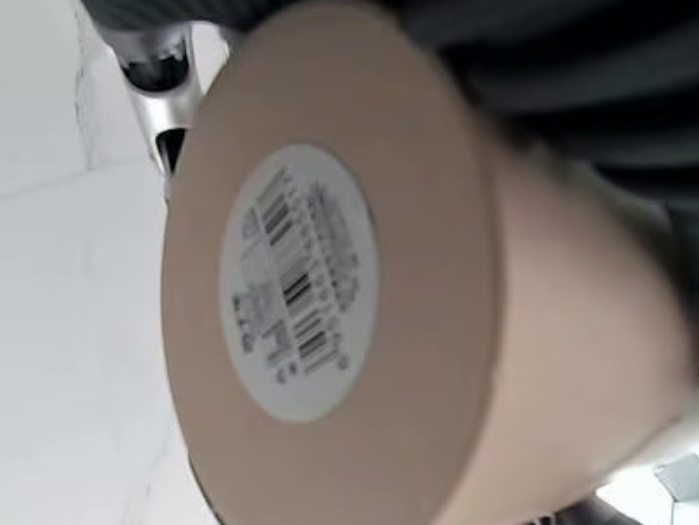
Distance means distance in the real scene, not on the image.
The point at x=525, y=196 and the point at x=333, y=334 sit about 3 centimetres from each other.
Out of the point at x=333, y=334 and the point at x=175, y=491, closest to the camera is the point at x=333, y=334.
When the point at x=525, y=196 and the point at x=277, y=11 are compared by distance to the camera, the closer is the point at x=525, y=196.
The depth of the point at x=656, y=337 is 8 centimetres.
